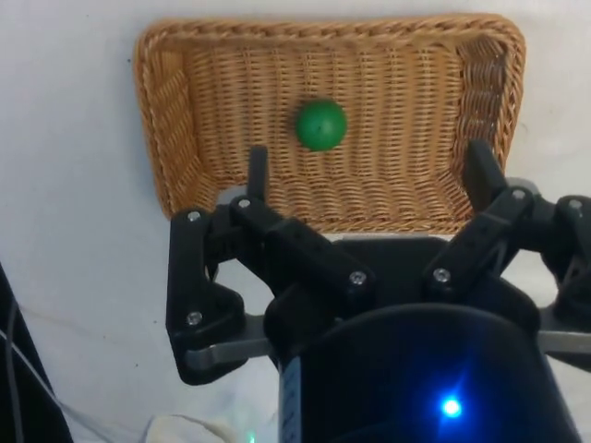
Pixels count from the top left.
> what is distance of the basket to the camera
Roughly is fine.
485 mm
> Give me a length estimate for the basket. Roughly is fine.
296 mm
